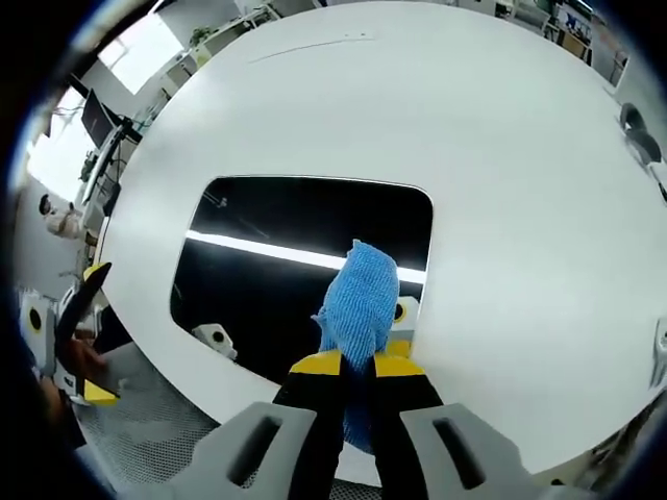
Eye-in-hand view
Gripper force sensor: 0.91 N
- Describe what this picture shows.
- A wide-angle view from a gripper with black and yellow fingers holding a blue cloth over a glossy dark panel on a white table, with an office-like room and a person in the background.
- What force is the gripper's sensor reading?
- 0.91 N
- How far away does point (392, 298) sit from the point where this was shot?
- Around 0.113 meters.
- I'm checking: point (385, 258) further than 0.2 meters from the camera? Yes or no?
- No.
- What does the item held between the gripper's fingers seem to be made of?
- It seems to be made of soft, textured fabric.
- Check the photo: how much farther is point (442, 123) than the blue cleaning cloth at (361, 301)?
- Around 0.061 meters.
